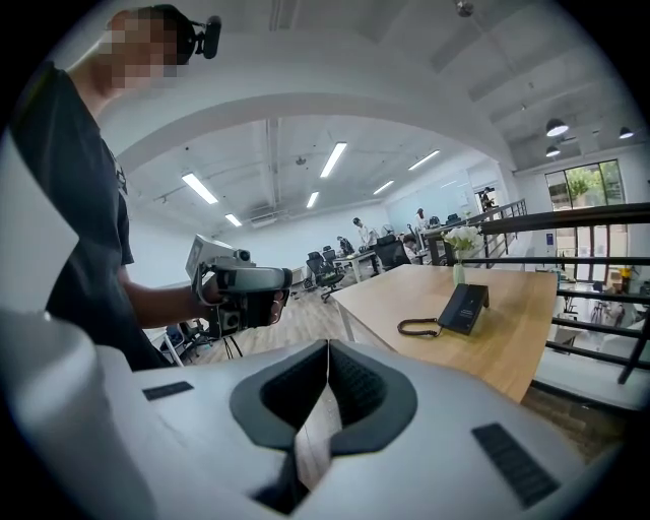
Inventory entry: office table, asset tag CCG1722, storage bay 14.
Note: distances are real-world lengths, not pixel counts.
Operator: Please determine how far apart pixel (321, 212) and pixel (224, 172) are.
Robot: 3.54m
Operator: What's the range from the camera to the spot located at (462, 308)?
Robot: 0.40m
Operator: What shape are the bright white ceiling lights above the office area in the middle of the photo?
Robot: They are long, narrow rectangles.
Operator: Are the camera and pixel (240, 208) separated by more than 10m? Answer yes or no.
Robot: no
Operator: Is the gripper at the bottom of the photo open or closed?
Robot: The gripper looks closed, with its two dark jaws meeting at their tips.
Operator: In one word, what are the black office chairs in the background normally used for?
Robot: Sitting
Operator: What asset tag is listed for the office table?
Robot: The asset tag listed is CCG1722.
